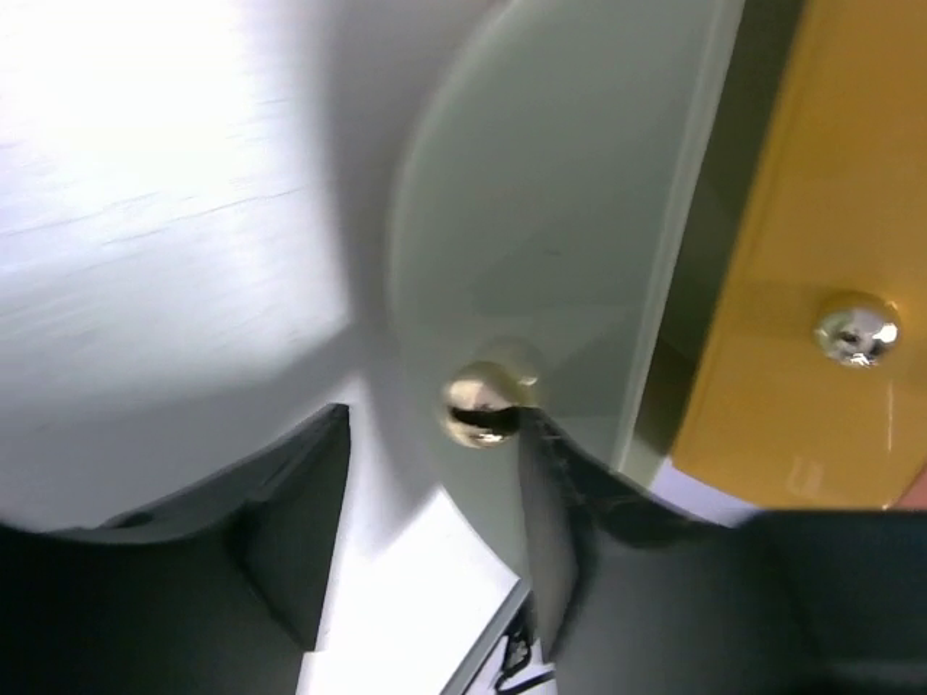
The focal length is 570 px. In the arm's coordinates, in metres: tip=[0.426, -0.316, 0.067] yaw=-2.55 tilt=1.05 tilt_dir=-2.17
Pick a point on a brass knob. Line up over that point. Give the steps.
Brass knob: at (485, 404)
Spot straight below the gripper: (301, 364)
Offset right in the picture ≈ 0.009 m
Offset up in the picture ≈ 0.004 m
Picture right, in the arm's axes = (cos(yaw), sin(yaw)) = (cos(-2.55), sin(-2.55)) = (-0.830, -0.558)
Picture up, in the arm's axes = (-sin(yaw), cos(yaw)) = (0.558, -0.830)
Move = offset right × picture right + offset up × picture up = 0.009 × (-0.830, -0.558) + 0.004 × (0.558, -0.830) = (-0.005, -0.008) m
New position = tip + move = (0.426, -0.316) + (-0.005, -0.008) = (0.421, -0.324) m
Distance to move = √((-0.005)² + (-0.008)²) = 0.009 m
Already lined up (within 0.02 m)? 0.009 < 0.02, so yes
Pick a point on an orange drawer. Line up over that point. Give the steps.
Orange drawer: at (790, 261)
Spot straight below the gripper: (301, 364)
Offset right in the picture ≈ 0.103 m
Offset up in the picture ≈ 0.022 m
Picture right, in the arm's axes = (cos(yaw), sin(yaw)) = (cos(-2.55), sin(-2.55)) = (-0.830, -0.558)
Picture up, in the arm's axes = (-sin(yaw), cos(yaw)) = (0.558, -0.830)
Move = offset right × picture right + offset up × picture up = 0.103 × (-0.830, -0.558) + 0.022 × (0.558, -0.830) = (-0.073, -0.076) m
New position = tip + move = (0.426, -0.316) + (-0.073, -0.076) = (0.353, -0.392) m
Distance to move = √((-0.073)² + (-0.076)²) = 0.105 m
Already lined up (within 0.02 m)? 0.105 ≥ 0.02, so no
